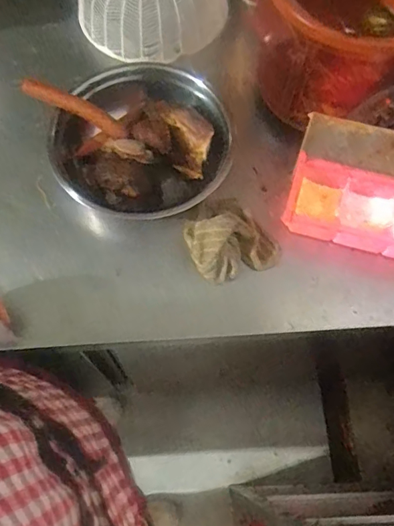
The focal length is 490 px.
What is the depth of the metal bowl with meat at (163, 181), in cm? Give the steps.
Opposite edges: (47, 141), (232, 141)
Physical size ≈ 25.6 cm
Size in the image = 232 − 47 = 185 px
Depth = focal length × physical size / size in the image = 490 × 25.6 / 185 = 67.8 cm
